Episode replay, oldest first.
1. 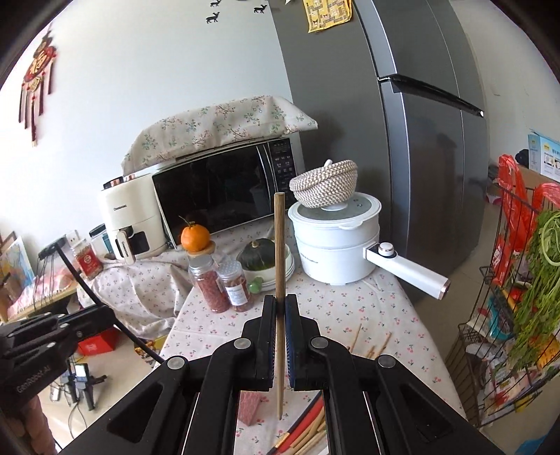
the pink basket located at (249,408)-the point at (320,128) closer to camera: pink basket located at (249,408)
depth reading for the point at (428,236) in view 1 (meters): 0.583
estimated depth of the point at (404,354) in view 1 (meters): 0.312
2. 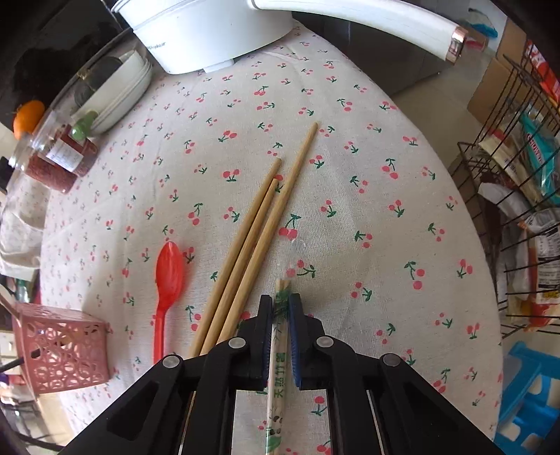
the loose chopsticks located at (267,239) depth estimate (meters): 0.134
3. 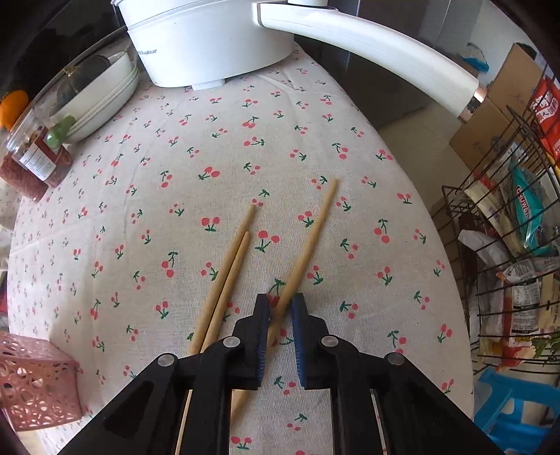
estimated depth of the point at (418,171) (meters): 0.523
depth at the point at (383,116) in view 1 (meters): 0.448
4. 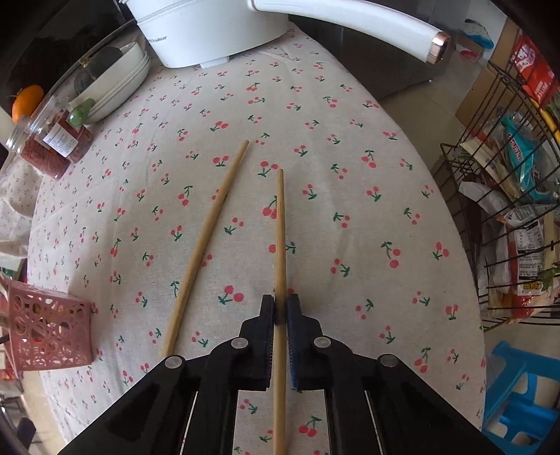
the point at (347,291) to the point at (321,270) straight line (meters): 0.021
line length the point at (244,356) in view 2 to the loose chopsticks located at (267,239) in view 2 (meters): 0.075
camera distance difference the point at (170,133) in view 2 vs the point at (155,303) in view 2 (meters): 0.042
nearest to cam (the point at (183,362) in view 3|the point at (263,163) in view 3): point at (183,362) in view 3
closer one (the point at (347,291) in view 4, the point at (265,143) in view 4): point at (347,291) in view 4
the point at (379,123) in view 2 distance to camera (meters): 0.145
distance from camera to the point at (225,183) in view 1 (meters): 0.611
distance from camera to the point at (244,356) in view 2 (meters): 0.075
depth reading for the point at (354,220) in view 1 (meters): 0.423
